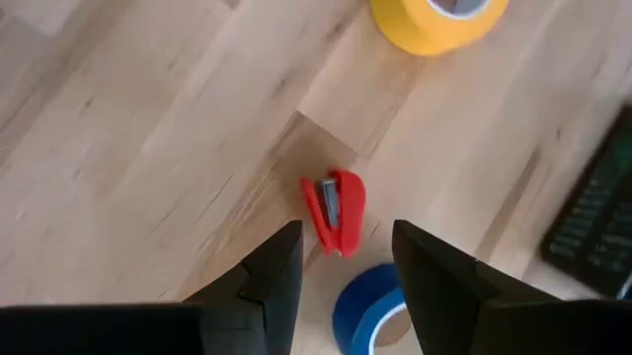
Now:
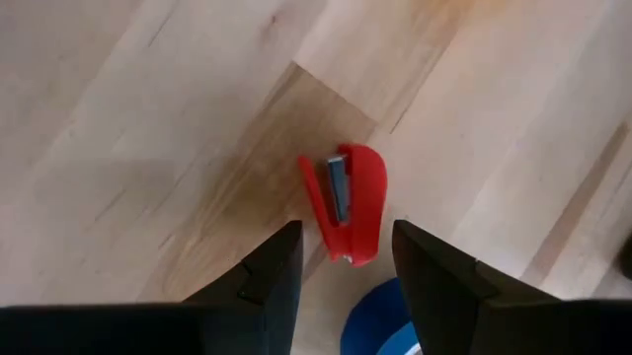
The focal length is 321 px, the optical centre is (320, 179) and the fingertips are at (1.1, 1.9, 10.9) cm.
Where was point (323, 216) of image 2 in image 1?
[320, 222]
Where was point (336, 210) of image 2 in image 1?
[329, 218]
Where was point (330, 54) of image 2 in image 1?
[323, 105]
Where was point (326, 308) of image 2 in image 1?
[321, 294]
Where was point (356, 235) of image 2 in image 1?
[344, 235]
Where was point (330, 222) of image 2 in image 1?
[325, 227]
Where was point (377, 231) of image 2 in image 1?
[358, 232]
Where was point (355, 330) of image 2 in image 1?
[345, 308]
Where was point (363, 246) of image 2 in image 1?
[349, 243]
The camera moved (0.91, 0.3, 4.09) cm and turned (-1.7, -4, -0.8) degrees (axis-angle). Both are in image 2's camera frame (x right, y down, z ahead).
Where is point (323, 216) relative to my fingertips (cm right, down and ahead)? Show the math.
Same point in image 1: (320, 222)
Lens distortion: small
Without the rotation = (320, 222) rotated by (1.7, 4, 0.8) degrees = (342, 213)
Parallax in x = 342 - 323 = 19 px
Pixels from centre = 342 - 320 = 22 px
Depth = (focal length · move right - pixels from centre · move ahead) / parallax = (321 · 0.91 - 22 · 4.09) / 19 = (292.11 - 89.98) / 19 = 202.13 / 19 = 10.6 cm
Right of the camera = (x - centre x) · depth / focal length = (323 - 320) · 10.6 / 321 = 0.1 cm
Down from the camera = (y - centre y) · depth / focal length = (216 - 179) · 10.6 / 321 = 1.2 cm
From the fingertips = (right, down, depth) - fingertips = (0.1, 1.2, 10.6) - (1.1, 1.9, 10.9) = (-1.0, -0.7, -0.3) cm
If I closed now, would that point be between the fingertips? yes
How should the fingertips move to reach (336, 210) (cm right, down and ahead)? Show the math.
Same point in image 1: (329, 218)
Lens distortion: small
Without the rotation = (329, 218) rotated by (1.7, 4, 0.8) degrees = (351, 209)
Parallax in x = 351 - 336 = 15 px
Pixels from centre = 351 - 320 = 31 px
Depth = (focal length · move right - pixels from centre · move ahead) / parallax = (321 · 0.91 - 31 · 4.09) / 15 = (292.11 - 126.79) / 15 = 165.32 / 15 = 11.0 cm
Right of the camera = (x - centre x) · depth / focal length = (336 - 320) · 11.0 / 321 = 0.5 cm
Down from the camera = (y - centre y) · depth / focal length = (210 - 179) · 11.0 / 321 = 1.1 cm
From the fingertips = (right, down, depth) - fingertips = (0.5, 1.1, 11.0) - (1.1, 1.9, 10.9) = (-0.6, -0.8, 0.1) cm
If I closed now, would that point be between the fingertips? yes
